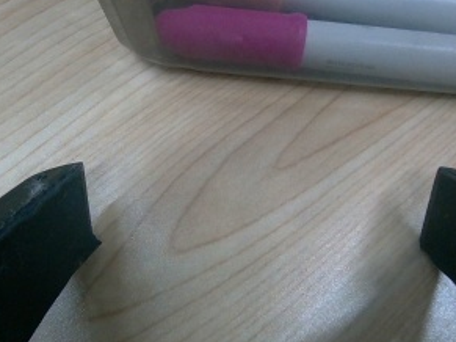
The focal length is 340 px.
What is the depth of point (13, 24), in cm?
13.1
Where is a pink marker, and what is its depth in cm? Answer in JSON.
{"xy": [229, 36], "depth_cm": 10.5}
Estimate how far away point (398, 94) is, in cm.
12.0
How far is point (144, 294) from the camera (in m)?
0.09
